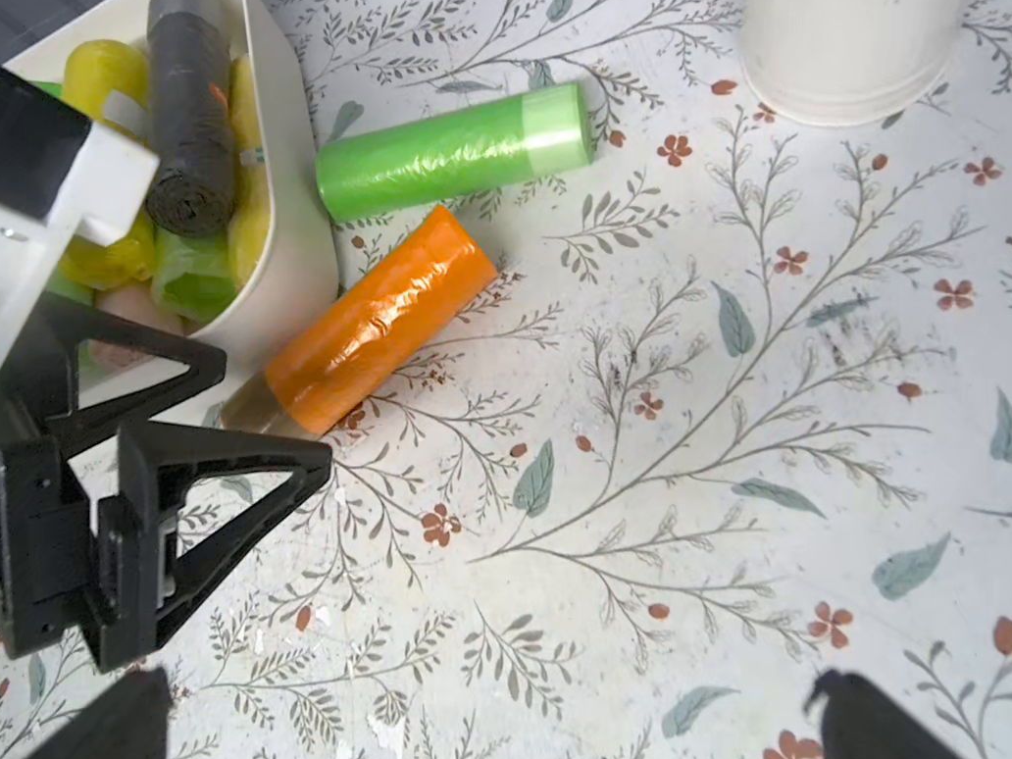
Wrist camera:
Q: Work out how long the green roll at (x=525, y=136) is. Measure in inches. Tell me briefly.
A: Around 5.8 in, longest side.
